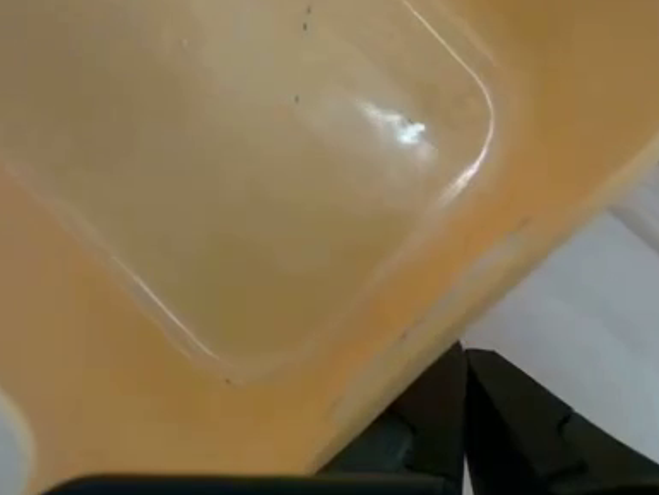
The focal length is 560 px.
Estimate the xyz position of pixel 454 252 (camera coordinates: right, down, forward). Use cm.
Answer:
(3.3, 0.1, 14.4)

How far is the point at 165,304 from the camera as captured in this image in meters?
0.16

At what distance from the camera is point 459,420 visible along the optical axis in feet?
0.23

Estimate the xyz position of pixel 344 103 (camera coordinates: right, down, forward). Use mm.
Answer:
(5, -38, 151)

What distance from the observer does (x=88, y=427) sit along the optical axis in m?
0.16

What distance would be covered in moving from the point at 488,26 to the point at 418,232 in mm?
57

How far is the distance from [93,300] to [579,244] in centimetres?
13.3

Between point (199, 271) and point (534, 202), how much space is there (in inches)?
3.61

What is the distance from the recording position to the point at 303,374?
15.4 centimetres

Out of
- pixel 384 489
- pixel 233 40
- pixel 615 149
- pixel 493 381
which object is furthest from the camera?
pixel 233 40

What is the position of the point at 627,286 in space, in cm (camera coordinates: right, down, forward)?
(7.9, 1.0, 13.8)

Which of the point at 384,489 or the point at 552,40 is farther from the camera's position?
the point at 552,40

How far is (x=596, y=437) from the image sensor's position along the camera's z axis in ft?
0.21

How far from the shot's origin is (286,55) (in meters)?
0.15

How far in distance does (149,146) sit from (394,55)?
0.231 feet

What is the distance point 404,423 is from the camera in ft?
0.23

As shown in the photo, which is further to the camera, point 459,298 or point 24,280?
point 24,280

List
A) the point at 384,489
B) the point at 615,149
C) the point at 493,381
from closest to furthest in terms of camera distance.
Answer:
the point at 384,489
the point at 493,381
the point at 615,149

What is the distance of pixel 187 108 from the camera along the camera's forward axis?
0.520ft

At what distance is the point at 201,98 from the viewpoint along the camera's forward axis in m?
0.16

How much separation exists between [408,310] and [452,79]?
62mm

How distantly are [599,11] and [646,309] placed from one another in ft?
0.25
